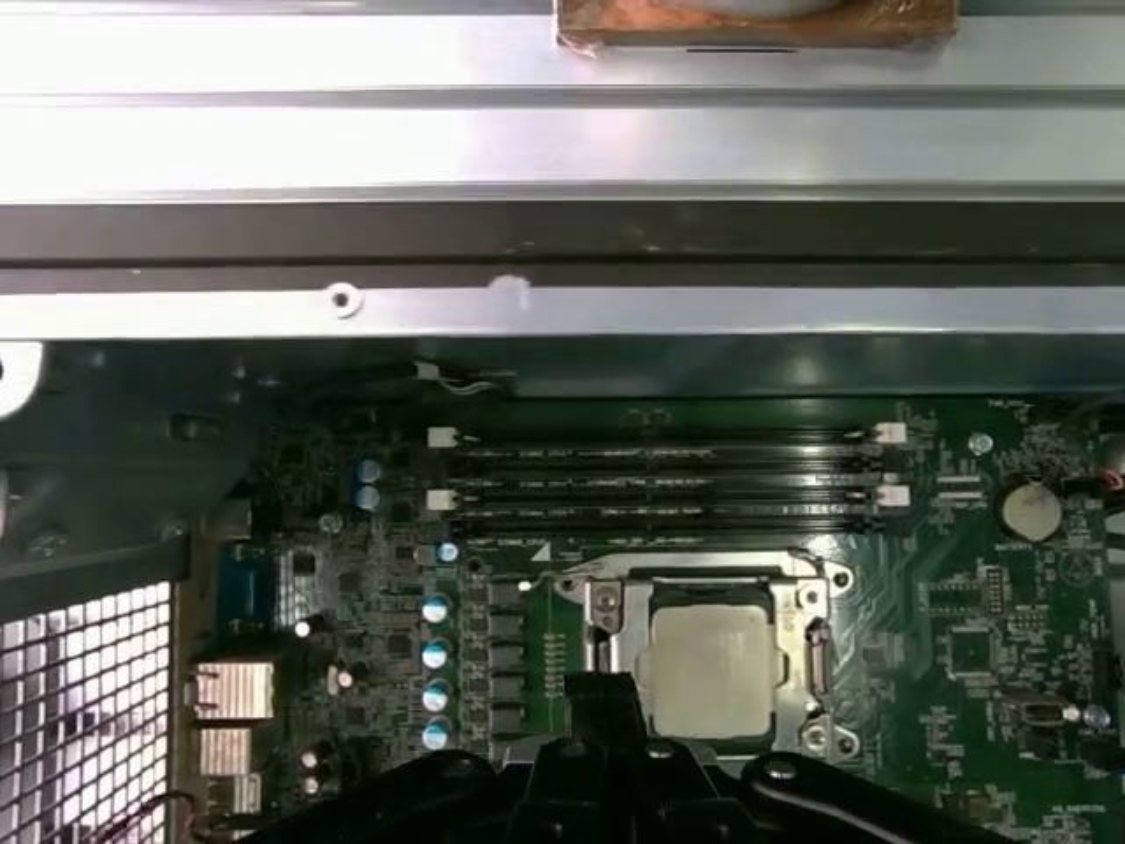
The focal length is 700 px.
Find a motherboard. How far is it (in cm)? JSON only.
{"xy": [862, 584], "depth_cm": 24.0}
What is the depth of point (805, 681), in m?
0.232
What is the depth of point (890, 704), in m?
0.237
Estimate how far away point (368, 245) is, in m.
0.094
